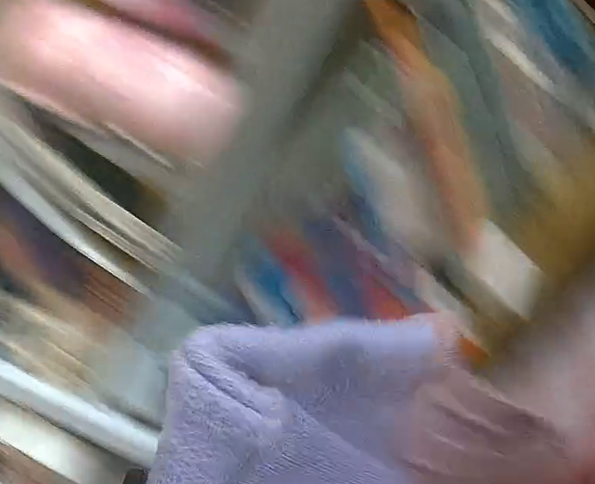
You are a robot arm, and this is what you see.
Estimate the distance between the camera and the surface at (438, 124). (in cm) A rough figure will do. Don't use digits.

Forty-eight centimetres.

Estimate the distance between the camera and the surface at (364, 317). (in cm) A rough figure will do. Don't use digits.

Fifty-nine centimetres.

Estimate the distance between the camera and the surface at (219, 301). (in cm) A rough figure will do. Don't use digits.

Fifty-nine centimetres.

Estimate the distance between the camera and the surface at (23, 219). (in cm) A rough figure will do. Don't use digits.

Fifty-six centimetres.

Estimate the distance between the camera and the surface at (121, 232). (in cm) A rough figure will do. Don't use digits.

Forty-six centimetres.

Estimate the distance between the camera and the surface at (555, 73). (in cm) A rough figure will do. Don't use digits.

Forty-four centimetres.

